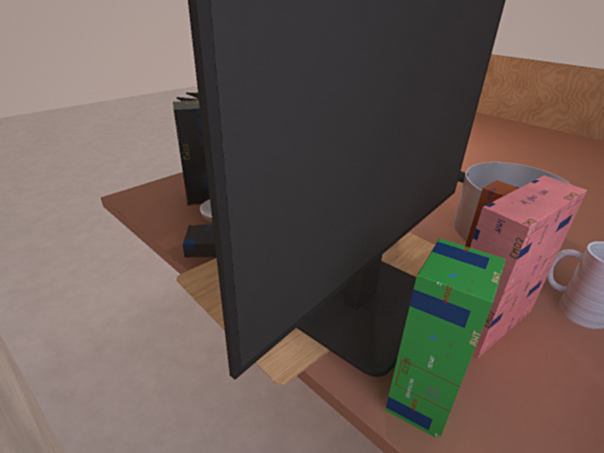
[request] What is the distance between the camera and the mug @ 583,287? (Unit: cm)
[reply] Around 57.7 centimeters.
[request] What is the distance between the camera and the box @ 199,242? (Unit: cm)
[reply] Around 70.1 centimeters.
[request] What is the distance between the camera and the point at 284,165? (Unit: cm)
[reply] Around 31.6 centimeters.
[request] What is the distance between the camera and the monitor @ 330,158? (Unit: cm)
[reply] Around 36.4 centimeters.
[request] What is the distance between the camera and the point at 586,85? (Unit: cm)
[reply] Around 131.2 centimeters.
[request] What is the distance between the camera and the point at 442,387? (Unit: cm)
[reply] Around 40.2 centimeters.
